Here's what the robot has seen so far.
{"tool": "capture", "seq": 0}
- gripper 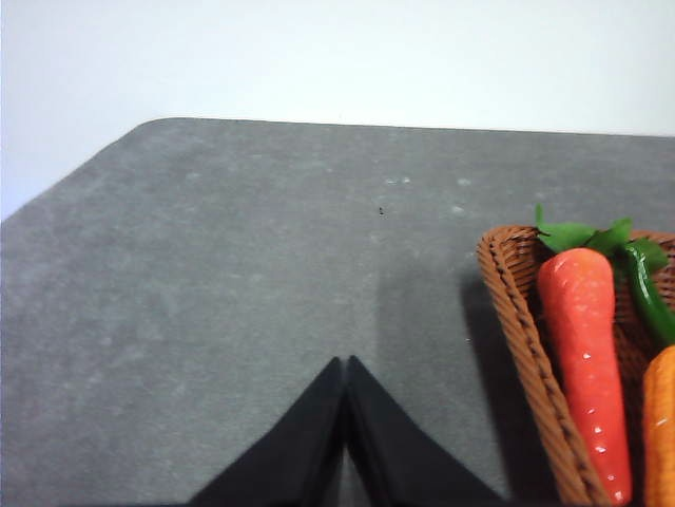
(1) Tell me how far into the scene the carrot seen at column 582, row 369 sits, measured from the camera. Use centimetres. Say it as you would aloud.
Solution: Twenty-four centimetres.
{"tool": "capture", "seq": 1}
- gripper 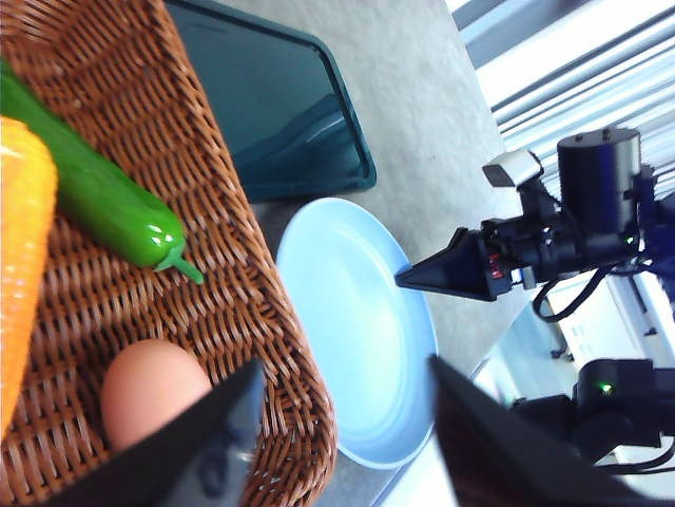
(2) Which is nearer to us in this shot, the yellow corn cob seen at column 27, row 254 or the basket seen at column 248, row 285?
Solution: The yellow corn cob.
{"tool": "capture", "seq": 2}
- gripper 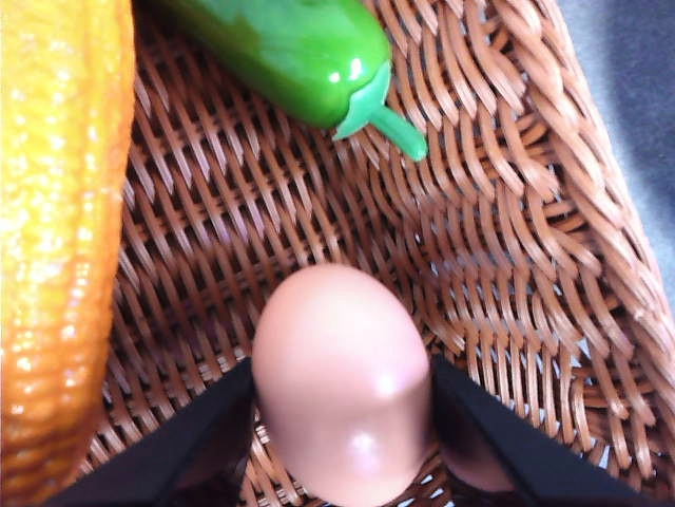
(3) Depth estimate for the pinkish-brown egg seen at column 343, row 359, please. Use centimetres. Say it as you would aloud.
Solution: Eleven centimetres.
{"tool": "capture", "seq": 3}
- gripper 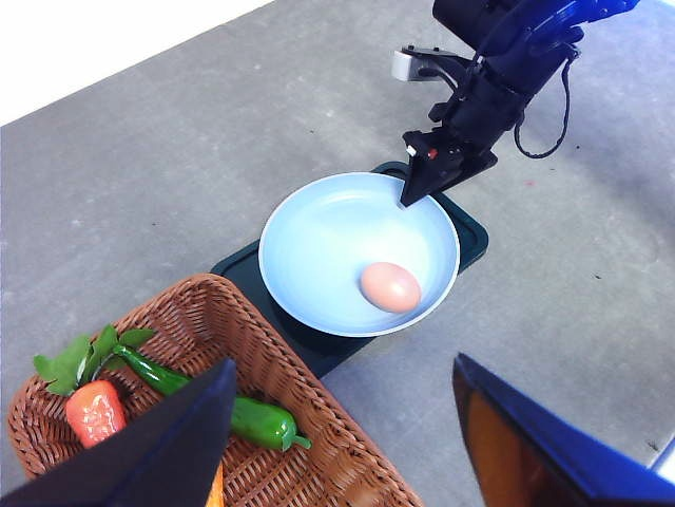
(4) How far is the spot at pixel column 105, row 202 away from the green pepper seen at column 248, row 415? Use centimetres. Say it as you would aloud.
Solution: Thirty-four centimetres.
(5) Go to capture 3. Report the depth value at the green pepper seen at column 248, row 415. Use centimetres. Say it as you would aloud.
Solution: Thirty-eight centimetres.
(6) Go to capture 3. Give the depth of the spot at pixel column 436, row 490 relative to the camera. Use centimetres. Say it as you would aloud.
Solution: Thirty-nine centimetres.
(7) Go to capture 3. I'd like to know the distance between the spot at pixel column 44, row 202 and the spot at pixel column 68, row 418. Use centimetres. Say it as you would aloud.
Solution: Thirty-two centimetres.
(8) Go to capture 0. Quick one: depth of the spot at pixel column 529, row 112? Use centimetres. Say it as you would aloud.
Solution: Seventy-one centimetres.
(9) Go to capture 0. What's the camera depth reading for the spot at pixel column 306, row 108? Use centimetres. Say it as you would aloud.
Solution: Seventy-two centimetres.
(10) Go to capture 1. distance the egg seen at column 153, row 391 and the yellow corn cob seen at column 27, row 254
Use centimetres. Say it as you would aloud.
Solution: Seven centimetres.
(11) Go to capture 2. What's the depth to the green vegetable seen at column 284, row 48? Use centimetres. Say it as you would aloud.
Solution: Eleven centimetres.
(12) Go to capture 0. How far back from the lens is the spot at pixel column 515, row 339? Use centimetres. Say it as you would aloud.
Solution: Twenty-three centimetres.
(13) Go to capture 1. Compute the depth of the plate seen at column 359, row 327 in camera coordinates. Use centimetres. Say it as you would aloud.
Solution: Thirty-nine centimetres.
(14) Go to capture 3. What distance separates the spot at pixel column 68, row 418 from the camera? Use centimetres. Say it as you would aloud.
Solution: Thirty-six centimetres.
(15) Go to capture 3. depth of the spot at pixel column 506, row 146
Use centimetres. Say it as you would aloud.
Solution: Sixty-one centimetres.
